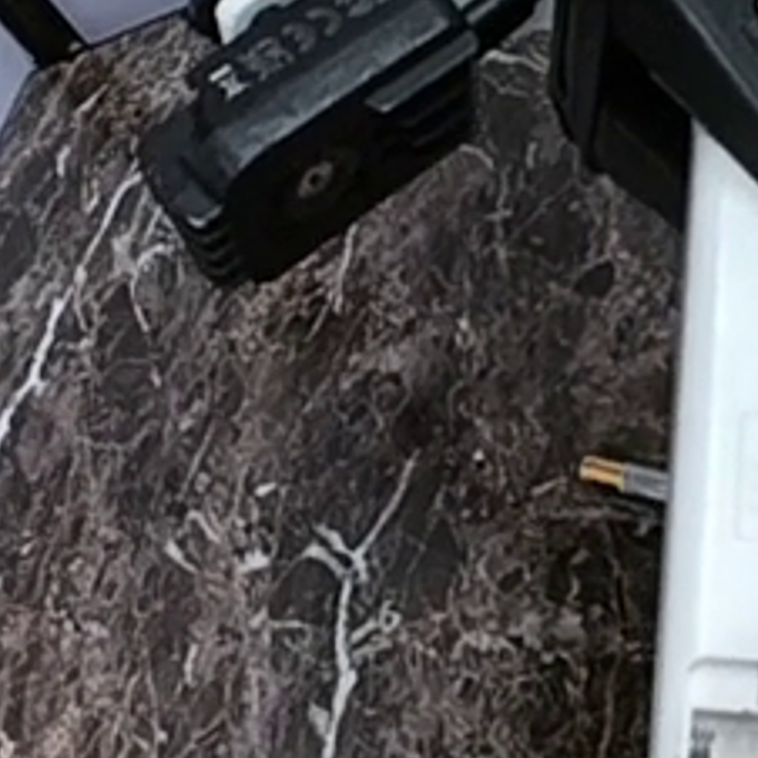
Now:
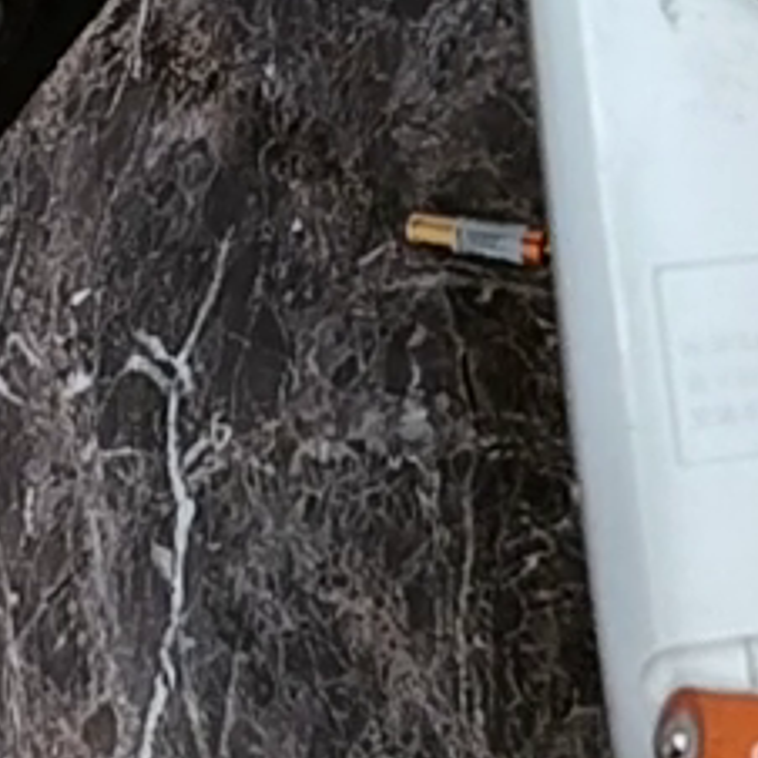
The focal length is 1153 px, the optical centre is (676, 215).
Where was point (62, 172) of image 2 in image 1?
[257, 382]
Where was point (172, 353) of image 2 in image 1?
[351, 547]
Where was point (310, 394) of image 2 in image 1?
[477, 594]
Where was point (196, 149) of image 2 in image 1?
[389, 380]
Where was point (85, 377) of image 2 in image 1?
[262, 557]
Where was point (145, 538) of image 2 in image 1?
[304, 698]
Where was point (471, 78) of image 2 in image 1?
[643, 352]
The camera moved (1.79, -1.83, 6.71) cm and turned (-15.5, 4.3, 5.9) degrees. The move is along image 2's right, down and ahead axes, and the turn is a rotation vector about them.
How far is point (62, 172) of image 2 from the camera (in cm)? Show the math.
Match in image 1: (257, 382)
Lens distortion: too large to triangulate
Depth ≈ 38.2 cm
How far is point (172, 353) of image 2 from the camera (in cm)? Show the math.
Match in image 1: (351, 547)
Lens distortion: too large to triangulate
Depth ≈ 33.4 cm
